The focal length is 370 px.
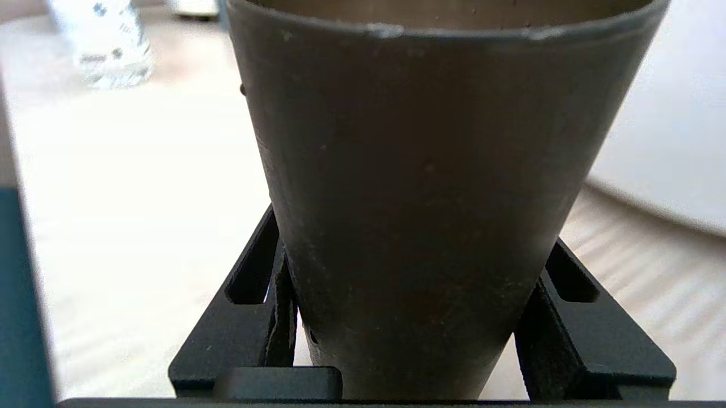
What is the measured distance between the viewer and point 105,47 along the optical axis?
1.262ft

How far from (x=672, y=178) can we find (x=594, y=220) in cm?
4.4

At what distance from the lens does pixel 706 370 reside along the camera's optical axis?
0.138m

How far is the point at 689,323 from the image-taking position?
0.156 m

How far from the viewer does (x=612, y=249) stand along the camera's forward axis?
19.6cm

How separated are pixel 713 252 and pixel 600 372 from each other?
0.196m

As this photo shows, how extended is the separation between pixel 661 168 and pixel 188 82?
0.451 metres

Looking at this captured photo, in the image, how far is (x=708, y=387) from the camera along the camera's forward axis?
133 mm

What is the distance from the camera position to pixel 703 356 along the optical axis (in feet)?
0.470

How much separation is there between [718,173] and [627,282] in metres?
0.075

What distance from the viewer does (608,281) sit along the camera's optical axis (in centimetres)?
17.6

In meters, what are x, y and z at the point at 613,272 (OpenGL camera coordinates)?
(0.125, -0.032, -0.181)

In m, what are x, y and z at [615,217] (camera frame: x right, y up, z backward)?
(0.154, -0.006, -0.221)

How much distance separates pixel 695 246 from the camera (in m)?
0.199

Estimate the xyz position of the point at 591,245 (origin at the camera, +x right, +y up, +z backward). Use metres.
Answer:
(0.125, -0.020, -0.199)

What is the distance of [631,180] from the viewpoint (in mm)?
216

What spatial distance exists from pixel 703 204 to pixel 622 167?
43mm
